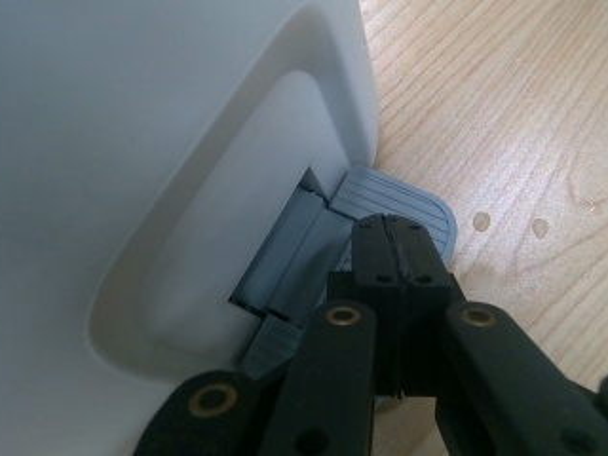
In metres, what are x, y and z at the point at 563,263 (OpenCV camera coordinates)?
(0.073, 0.010, 0.109)

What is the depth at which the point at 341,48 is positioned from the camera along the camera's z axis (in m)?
0.09

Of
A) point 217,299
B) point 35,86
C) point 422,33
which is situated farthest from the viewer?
point 422,33

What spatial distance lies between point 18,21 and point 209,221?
0.150 ft

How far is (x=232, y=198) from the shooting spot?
0.277 feet

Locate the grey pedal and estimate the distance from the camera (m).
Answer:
(411, 200), 0.120 m

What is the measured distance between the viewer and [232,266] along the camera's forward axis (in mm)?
95

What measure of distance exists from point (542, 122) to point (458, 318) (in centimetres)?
9.2

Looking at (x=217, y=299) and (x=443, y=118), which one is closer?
(x=217, y=299)

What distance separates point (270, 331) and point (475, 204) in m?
0.07

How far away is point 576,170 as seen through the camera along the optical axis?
11.7 centimetres

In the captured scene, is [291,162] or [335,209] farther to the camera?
[335,209]

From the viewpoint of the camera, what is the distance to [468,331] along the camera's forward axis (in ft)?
0.21

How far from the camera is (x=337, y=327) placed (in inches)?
2.62

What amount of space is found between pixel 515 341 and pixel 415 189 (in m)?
0.07

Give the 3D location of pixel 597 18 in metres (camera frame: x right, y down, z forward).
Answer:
(0.104, -0.074, 0.135)

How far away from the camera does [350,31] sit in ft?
0.30

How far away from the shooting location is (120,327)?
2.68 inches
